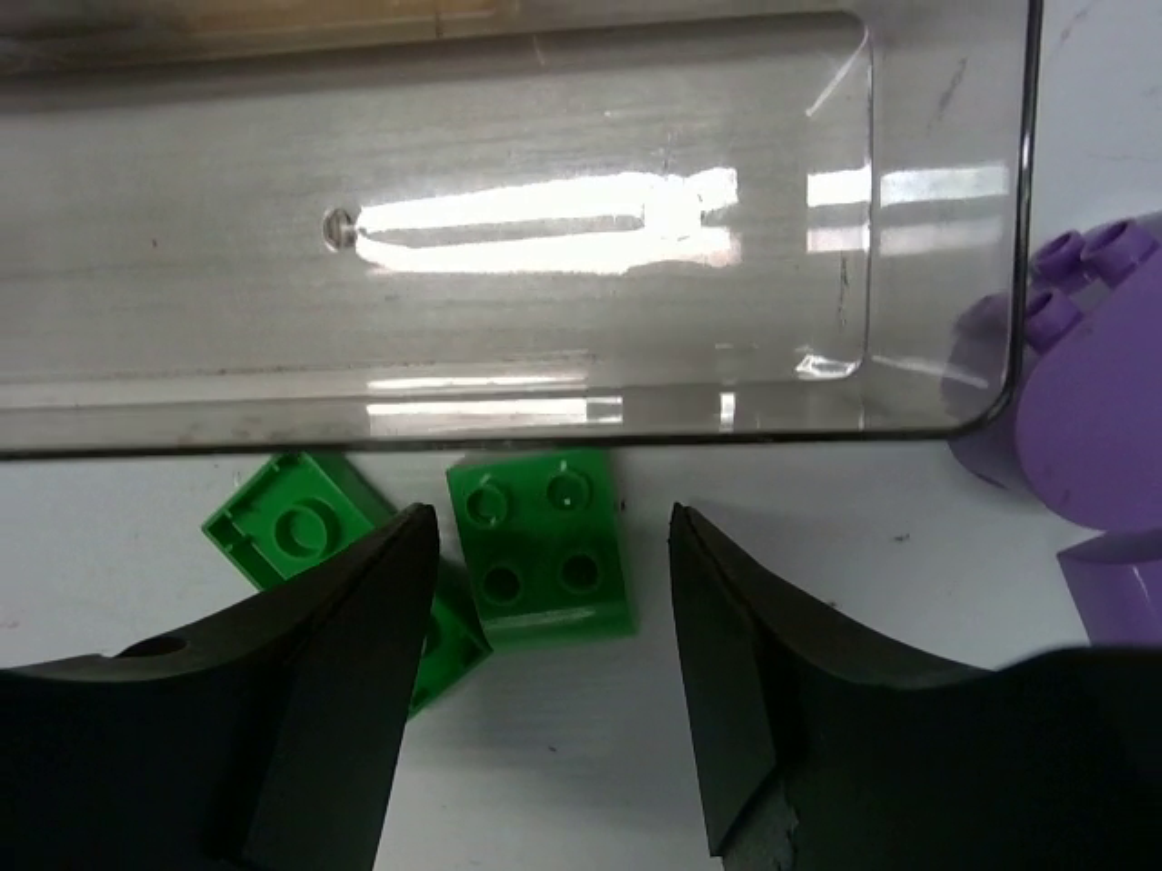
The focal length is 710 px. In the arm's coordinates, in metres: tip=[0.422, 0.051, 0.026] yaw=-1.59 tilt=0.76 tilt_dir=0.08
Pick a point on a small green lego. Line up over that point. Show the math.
Small green lego: pixel (304, 507)
Going straight down, the gripper lands at: (551, 524)
Offset right in the image ≈ -0.055 m
Offset up in the image ≈ 0.002 m
Image right, in the arm's axes = (cos(yaw), sin(yaw)) = (cos(-1.59), sin(-1.59)) = (-0.019, -1.000)
Image up, in the arm's axes = (-sin(yaw), cos(yaw)) = (1.000, -0.019)
Move = offset right × image right + offset up × image up = -0.055 × (-0.019, -1.000) + 0.002 × (1.000, -0.019) = (0.003, 0.055) m
New position = tip + move = (0.422, 0.051) + (0.003, 0.055) = (0.425, 0.106) m
Length of the move = √(0.003² + 0.055²) = 0.055 m
Lined up before moving (within 0.02 m)? 0.055 ≥ 0.02, so no
